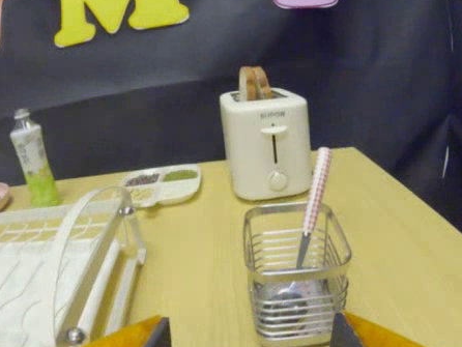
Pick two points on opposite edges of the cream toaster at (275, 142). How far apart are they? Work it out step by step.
True size ≈ 12.2 cm
Edge pixels: (225, 147), (309, 139)
Size in pixels = √((309 - 225)² + (147 - 139)²) = 84 px
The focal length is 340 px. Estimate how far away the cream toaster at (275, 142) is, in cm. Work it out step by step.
Distance from the camera = focal length · true size / size in pixels = 340 · 12.2 / 84 = 49.4 cm
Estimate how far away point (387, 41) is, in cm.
73.4
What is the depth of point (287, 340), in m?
0.224
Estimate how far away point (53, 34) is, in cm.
62.1
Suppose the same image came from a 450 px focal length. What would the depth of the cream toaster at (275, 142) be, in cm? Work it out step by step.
Distance from the camera = focal length · true size / size in pixels = 450 · 12.2 / 84 = 65.4 cm
